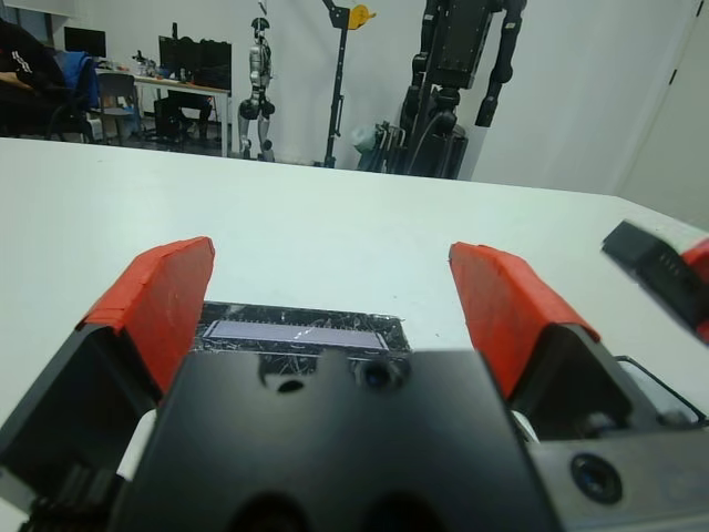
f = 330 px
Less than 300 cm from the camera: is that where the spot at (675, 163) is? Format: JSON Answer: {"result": true}
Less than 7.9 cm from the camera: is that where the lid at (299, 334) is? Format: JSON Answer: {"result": false}
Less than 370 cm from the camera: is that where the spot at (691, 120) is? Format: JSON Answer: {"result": true}
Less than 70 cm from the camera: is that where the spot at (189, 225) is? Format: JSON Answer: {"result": true}
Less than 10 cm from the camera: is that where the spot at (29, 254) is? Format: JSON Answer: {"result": false}
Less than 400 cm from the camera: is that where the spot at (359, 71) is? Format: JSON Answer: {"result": true}
